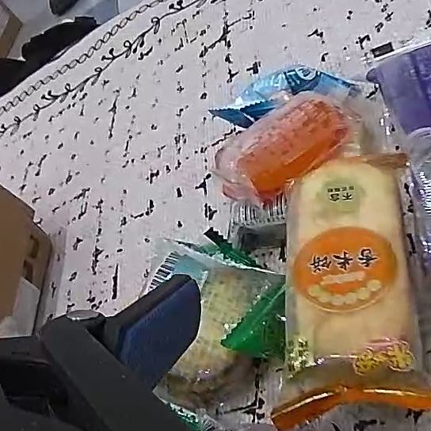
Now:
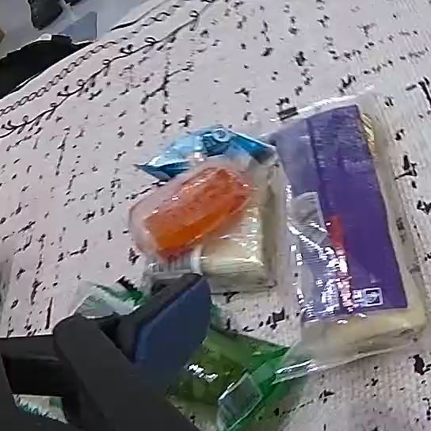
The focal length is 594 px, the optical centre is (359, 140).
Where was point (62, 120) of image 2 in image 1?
[110, 83]
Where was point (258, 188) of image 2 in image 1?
[359, 121]
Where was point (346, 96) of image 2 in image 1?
out of view
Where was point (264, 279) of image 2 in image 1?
hidden
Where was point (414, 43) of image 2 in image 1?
out of view
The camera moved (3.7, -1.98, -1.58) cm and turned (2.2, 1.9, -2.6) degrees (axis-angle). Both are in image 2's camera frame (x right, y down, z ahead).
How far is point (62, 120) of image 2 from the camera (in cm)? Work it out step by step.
Same point in image 1: (110, 83)
Lens distortion: too large to triangulate
Depth ≈ 43.6 cm
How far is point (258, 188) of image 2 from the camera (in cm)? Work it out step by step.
Same point in image 1: (359, 121)
Lens distortion: small
Without the rotation = (359, 121) rotated by (-2.2, -1.9, 2.6) degrees = (340, 143)
Shift in x = 340 - 258 = 82 px
Pixels from centre = 340 - 359 = -19 px
Depth = (focal length × move right - pixels from centre × move ahead) / shift = (594 × 3.7 - (-19) × (-1.58)) / 82 = (2197.8 - 30.02) / 82 = 2167.78 / 82 = 26.4 cm
